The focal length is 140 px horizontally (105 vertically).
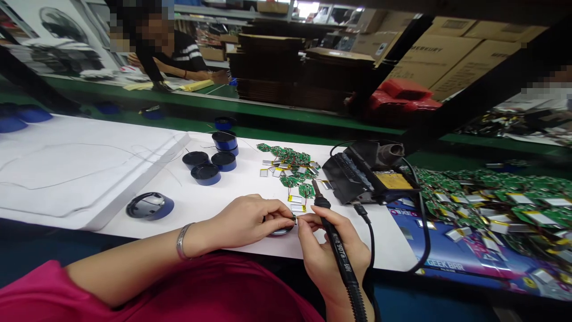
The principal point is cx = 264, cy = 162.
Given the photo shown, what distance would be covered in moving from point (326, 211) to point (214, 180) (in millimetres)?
243

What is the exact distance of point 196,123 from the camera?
0.619 m

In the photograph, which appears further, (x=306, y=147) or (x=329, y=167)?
(x=306, y=147)

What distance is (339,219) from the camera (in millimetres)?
169

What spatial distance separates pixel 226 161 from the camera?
35.3cm

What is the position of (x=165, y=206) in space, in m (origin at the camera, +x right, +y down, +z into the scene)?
(-0.189, 0.111, 0.268)

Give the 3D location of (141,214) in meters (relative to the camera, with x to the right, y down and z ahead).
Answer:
(-0.214, 0.118, 0.243)

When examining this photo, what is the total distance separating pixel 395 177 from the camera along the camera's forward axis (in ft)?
0.870

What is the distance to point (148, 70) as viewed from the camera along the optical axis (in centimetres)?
64.6

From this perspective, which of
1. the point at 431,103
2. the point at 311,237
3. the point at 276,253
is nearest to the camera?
the point at 311,237

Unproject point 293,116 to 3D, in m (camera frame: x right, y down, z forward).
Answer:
(0.136, -0.295, 0.677)

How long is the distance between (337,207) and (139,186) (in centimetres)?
44.4

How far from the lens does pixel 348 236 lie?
159mm

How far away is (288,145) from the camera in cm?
44.0

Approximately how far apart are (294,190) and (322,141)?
16.85 inches

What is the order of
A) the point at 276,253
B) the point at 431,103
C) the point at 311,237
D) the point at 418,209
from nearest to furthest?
the point at 311,237, the point at 276,253, the point at 418,209, the point at 431,103

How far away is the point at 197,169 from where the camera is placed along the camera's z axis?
31.7 cm

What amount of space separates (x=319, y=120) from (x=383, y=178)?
0.504 m

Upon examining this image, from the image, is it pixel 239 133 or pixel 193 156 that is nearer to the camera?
pixel 193 156

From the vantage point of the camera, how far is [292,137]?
2.084 ft

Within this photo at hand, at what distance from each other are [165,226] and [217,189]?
4.90 inches

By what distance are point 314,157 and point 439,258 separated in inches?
13.72

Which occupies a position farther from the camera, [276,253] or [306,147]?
[306,147]
